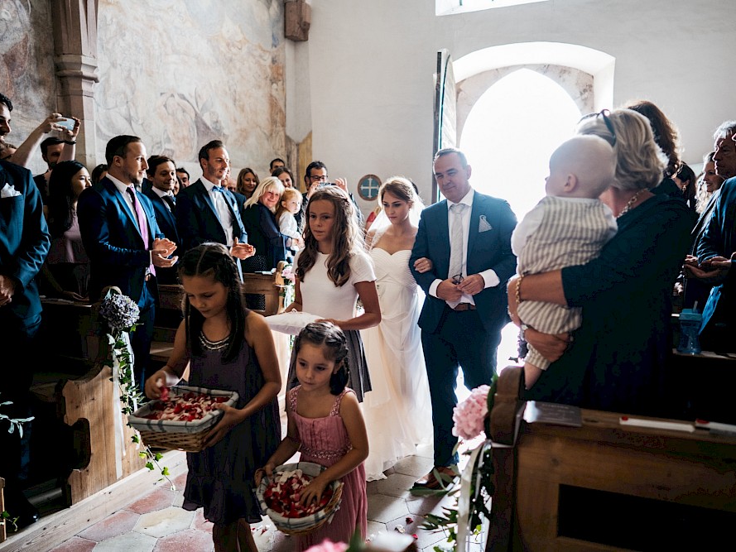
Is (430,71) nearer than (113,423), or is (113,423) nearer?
(113,423)

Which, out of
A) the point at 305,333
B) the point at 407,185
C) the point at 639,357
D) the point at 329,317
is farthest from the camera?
the point at 407,185

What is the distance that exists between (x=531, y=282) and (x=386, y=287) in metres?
2.04

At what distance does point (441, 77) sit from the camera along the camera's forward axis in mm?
6522

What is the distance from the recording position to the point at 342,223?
2821 millimetres

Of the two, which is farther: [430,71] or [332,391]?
[430,71]

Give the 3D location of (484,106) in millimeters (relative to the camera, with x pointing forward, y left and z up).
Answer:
(10747, -2361, 3427)

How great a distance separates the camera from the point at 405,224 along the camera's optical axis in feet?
12.4

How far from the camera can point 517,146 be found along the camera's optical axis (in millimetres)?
10955

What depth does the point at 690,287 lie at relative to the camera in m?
3.51

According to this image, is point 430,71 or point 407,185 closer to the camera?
point 407,185

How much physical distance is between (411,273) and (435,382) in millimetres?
720

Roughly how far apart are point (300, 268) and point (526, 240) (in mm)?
1501

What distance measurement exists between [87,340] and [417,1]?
27.5ft

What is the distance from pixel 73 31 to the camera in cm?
566

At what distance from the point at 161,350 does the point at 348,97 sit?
7027 mm

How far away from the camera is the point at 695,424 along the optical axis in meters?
1.23

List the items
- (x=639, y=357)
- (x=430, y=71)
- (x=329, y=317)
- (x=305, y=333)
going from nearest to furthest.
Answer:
1. (x=639, y=357)
2. (x=305, y=333)
3. (x=329, y=317)
4. (x=430, y=71)

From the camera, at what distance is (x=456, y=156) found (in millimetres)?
3286

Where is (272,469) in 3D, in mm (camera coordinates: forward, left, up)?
(1979, 350, -713)

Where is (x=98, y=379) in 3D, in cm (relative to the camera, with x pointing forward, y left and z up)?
(308, 153, -59)

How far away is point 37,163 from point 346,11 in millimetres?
6453

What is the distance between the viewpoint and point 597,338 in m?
1.62
